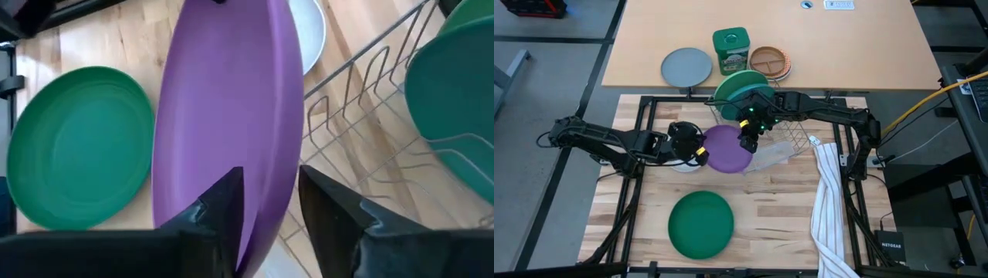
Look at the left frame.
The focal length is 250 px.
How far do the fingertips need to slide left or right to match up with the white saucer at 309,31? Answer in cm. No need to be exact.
About 8 centimeters to the right.
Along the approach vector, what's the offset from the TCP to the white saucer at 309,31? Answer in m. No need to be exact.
About 0.31 meters along the axis.
